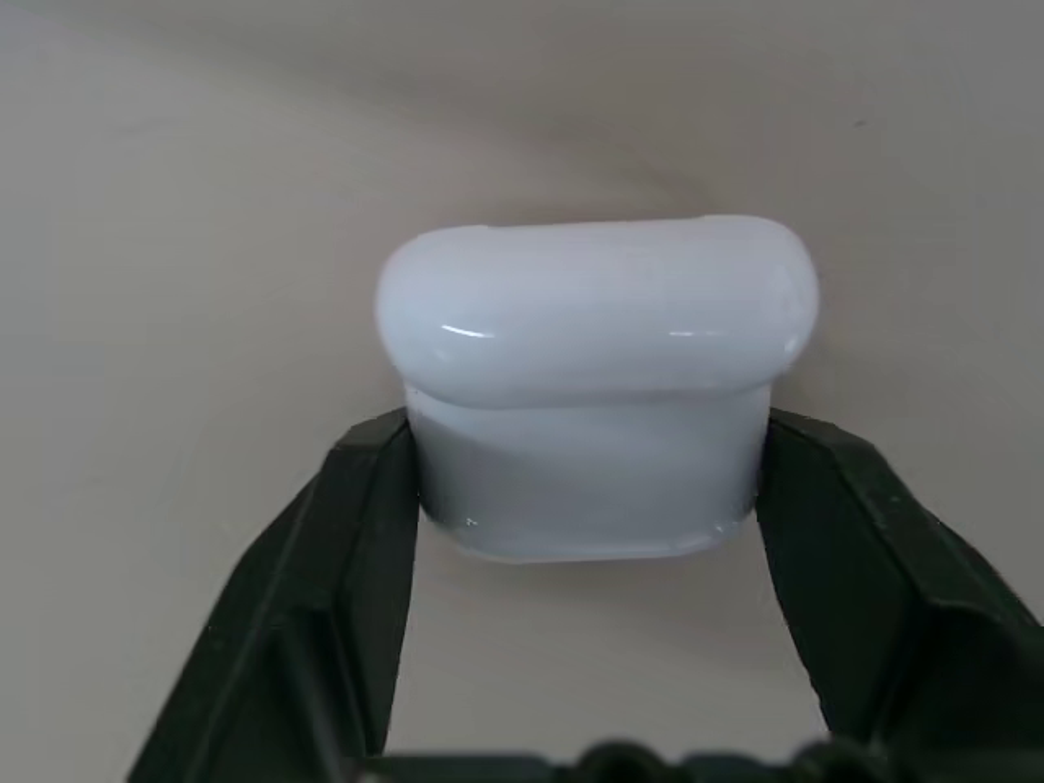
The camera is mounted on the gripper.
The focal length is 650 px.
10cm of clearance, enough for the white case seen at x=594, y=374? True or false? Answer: True.
